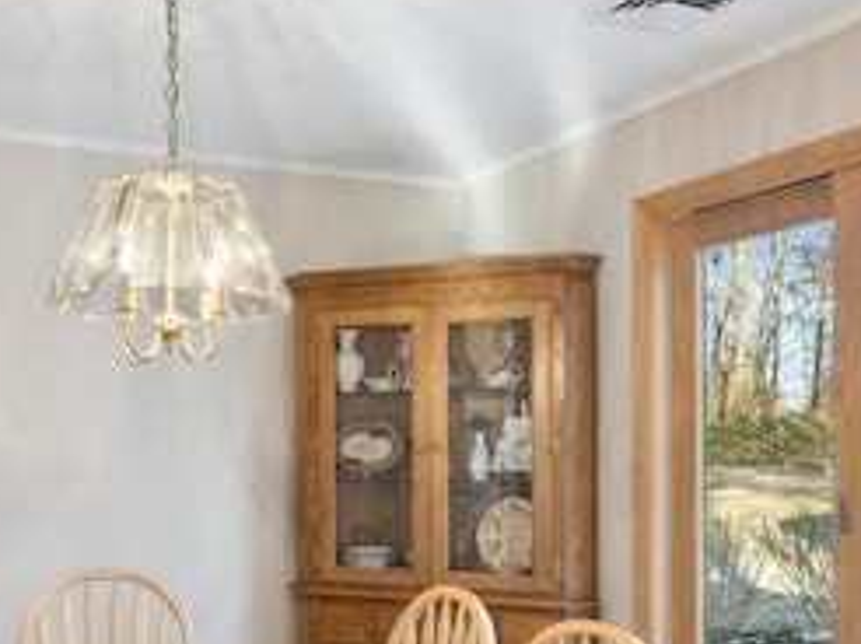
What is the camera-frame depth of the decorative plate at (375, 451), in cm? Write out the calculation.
Edge pixels: (337, 448), (404, 448)
Real size across the view ≈ 23.2 cm
Apparent size = 404 - 337 = 67 px
Focal length ≈ 1160 px
Distance from the camera = focal length × real size / apparent size = 1160 × 23.2 / 67 = 401.7 cm
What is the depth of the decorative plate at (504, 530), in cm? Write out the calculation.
Edge pixels: (505, 496), (505, 575)
Real size across the view ≈ 25.7 cm
Apparent size = 575 - 496 = 79 px
Distance from the camera = focal length × real size / apparent size = 1160 × 25.7 / 79 = 377.4 cm
